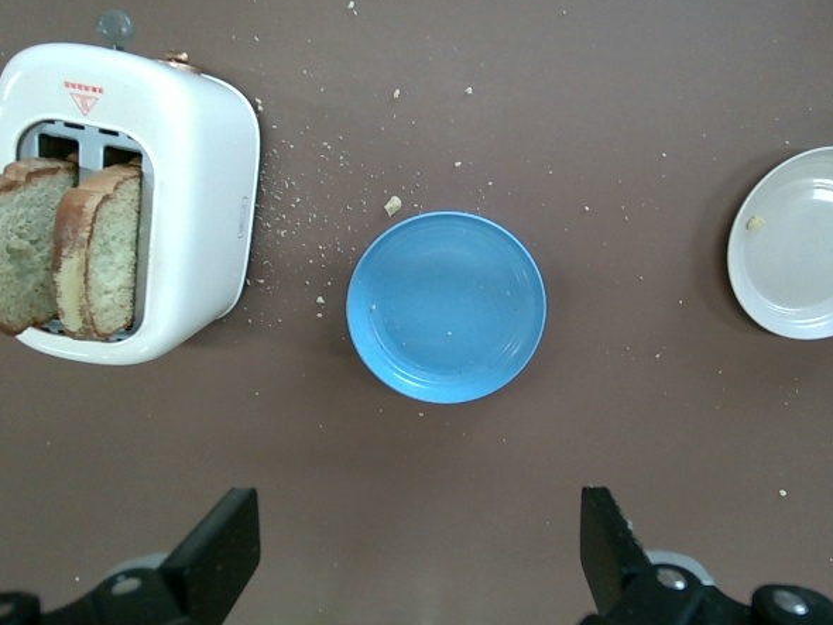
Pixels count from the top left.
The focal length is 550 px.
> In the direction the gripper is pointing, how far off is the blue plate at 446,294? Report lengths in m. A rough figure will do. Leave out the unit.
0.40
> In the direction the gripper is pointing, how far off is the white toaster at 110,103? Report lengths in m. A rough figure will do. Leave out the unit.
0.21
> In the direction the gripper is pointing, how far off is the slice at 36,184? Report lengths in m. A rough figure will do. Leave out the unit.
0.19
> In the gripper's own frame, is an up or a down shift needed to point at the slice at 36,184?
up
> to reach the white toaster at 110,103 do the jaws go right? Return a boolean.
false
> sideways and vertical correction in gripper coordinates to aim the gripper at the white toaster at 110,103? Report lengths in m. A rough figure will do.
0.22 to the left and 0.17 up
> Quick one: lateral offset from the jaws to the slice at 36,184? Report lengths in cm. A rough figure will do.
25 to the left
